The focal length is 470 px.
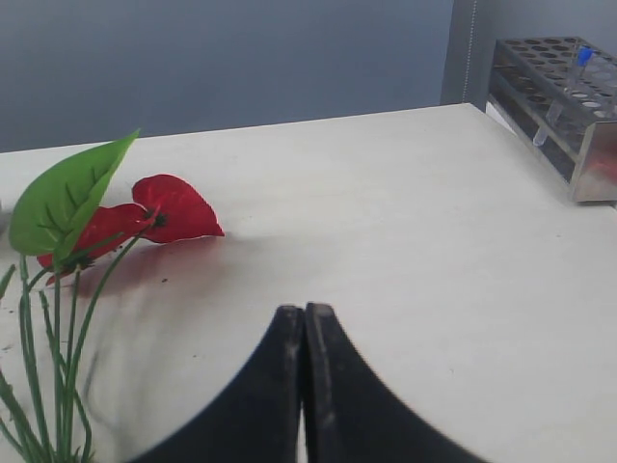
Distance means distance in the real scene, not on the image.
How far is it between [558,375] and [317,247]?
21.8 centimetres

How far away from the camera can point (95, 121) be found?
0.945m

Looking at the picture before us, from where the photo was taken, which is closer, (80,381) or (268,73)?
(80,381)

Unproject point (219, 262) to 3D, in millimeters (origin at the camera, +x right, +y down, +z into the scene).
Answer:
(-81, 47, 438)

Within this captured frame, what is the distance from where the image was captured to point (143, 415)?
310 millimetres

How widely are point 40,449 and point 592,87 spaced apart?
0.578m

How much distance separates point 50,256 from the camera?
32.4 cm

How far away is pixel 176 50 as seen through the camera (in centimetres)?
91.0

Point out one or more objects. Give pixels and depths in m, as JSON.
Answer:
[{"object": "metal rack", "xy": [565, 106], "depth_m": 0.497}]

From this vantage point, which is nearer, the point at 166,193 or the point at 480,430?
the point at 480,430

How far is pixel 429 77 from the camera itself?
1.056m

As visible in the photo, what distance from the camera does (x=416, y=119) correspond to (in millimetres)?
697

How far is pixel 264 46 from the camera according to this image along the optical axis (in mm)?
940

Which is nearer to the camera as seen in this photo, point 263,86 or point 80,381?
point 80,381

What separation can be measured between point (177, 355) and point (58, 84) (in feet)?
2.447

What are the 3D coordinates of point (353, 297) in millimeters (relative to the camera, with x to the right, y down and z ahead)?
(38, 70, 389)

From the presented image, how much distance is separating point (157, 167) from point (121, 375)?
12.93 inches

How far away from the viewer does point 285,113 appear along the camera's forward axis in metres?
1.020
